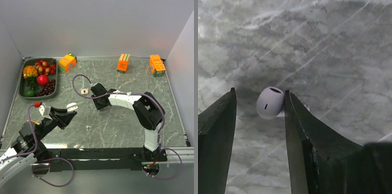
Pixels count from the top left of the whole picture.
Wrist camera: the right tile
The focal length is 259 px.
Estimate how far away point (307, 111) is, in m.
0.110
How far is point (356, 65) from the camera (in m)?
0.148
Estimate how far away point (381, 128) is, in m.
0.164
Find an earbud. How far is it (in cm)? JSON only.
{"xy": [270, 102], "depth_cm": 14.8}
